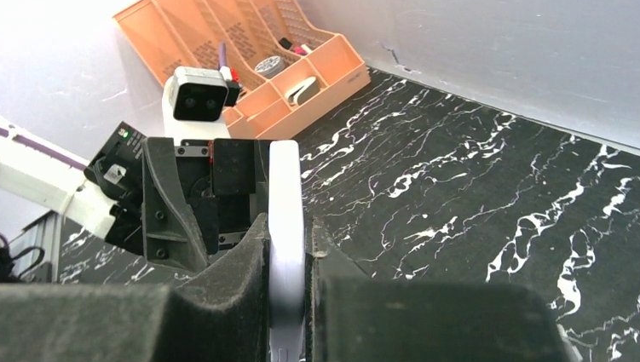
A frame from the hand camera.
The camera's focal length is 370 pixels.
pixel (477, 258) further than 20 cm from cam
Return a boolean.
true
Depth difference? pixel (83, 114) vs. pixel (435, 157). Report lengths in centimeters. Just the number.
28.9
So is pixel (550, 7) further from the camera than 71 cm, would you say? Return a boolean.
false
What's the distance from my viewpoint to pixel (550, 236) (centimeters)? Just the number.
36.7
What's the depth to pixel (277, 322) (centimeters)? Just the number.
11.3
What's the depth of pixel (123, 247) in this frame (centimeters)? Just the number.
40.6
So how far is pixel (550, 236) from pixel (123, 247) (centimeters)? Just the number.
44.9
